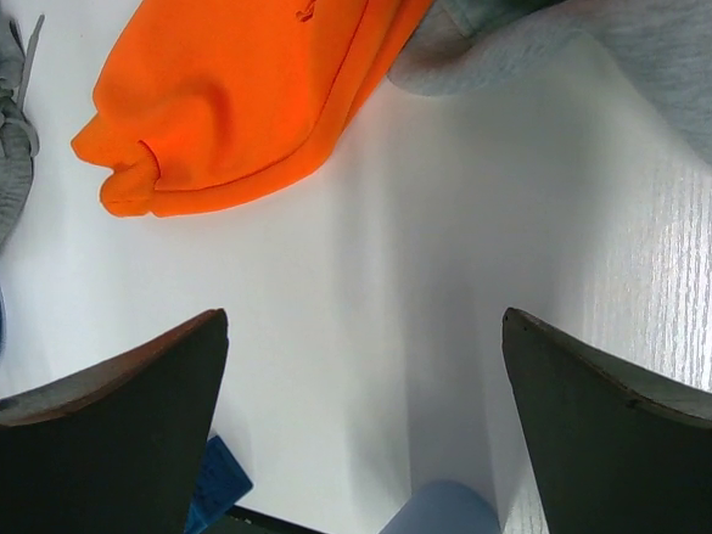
Looking at the spot at (241, 523) and the orange garment at (252, 80), what sits nearer the lens is the orange garment at (252, 80).
The 3D distance between the orange garment at (252, 80) and the spot at (690, 38) comes to 25.7 centimeters.
In camera coordinates, the spot at (648, 276) has a depth of 23.6 centimeters.
Comparing the spot at (104, 298) and the spot at (455, 79), the more distant object is the spot at (104, 298).
The depth of the spot at (690, 38) is 15.3 centimeters.
In camera coordinates, the spot at (465, 117) has a depth of 26.8 centimeters.
Looking through the camera, the spot at (532, 18) is about 17.8 centimeters away.
